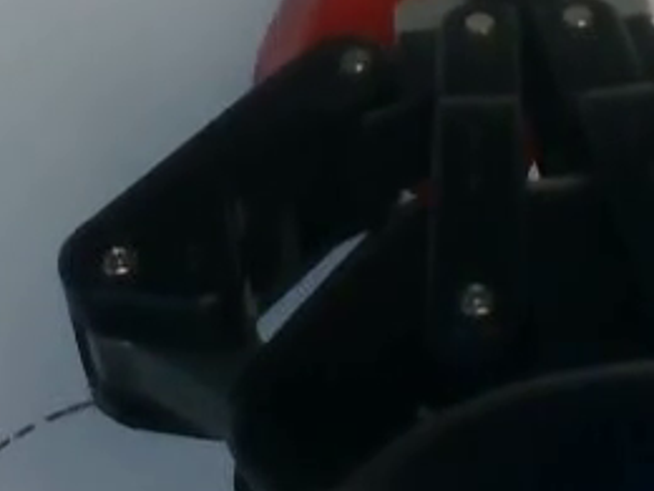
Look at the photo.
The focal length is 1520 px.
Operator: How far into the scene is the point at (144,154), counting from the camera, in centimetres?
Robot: 32.1 centimetres.
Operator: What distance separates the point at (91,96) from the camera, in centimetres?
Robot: 31.5 centimetres.
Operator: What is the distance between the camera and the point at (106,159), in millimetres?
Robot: 321 millimetres.
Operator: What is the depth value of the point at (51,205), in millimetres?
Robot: 324 millimetres.
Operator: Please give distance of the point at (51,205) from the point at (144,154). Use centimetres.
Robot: 2.3 centimetres.
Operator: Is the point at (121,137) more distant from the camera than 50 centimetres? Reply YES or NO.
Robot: NO.
